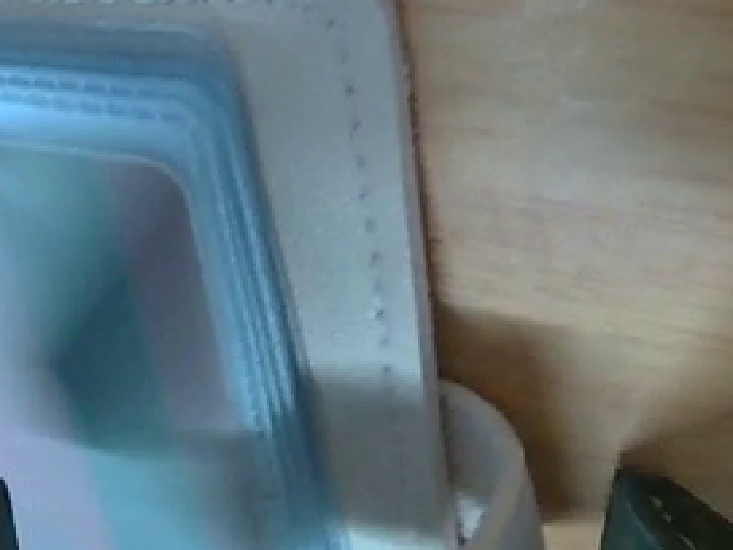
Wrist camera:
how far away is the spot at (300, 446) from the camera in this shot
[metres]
Maybe 0.097m.
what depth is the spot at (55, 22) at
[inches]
Looks like 3.0in.
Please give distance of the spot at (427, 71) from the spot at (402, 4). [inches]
My estimate is 0.2in.
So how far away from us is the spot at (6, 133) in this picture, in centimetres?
Maybe 7.9cm.
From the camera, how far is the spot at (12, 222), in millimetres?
That's 86mm.
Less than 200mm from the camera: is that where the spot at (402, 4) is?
yes
